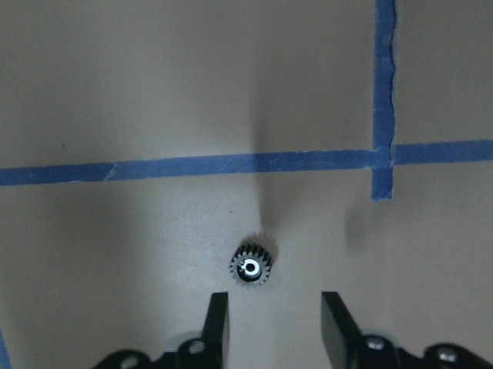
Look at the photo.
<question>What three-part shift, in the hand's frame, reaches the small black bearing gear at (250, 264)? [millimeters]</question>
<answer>left by 11, then up by 13, then forward by 32</answer>
